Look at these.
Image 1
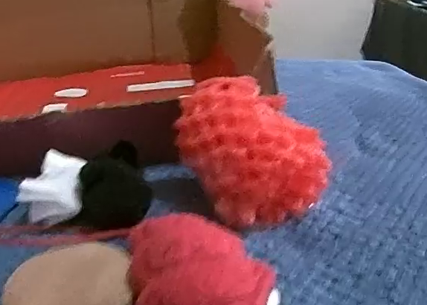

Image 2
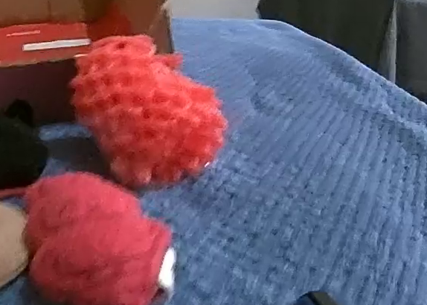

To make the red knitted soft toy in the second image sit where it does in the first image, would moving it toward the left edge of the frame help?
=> no
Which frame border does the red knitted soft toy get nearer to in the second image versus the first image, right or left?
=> left
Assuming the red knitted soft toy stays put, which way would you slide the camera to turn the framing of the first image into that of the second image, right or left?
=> right
